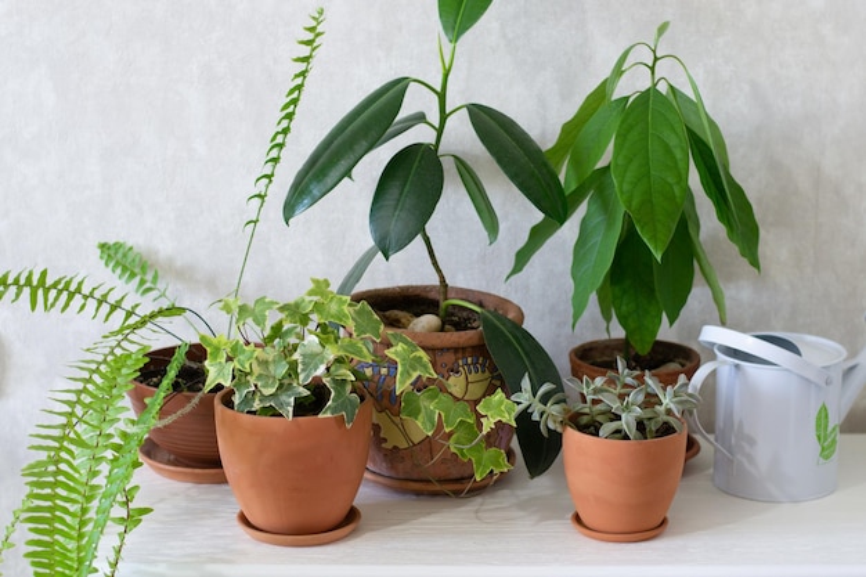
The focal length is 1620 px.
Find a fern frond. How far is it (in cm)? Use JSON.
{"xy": [281, 133], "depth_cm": 180.6}
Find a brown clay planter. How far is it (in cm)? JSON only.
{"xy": [457, 377], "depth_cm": 175.7}
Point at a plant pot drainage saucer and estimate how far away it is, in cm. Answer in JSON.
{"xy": [439, 486], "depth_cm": 179.1}
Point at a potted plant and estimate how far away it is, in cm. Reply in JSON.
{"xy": [642, 208], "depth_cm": 166.9}
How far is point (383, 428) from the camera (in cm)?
177.8
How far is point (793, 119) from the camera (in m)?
1.99
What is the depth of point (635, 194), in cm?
167.4
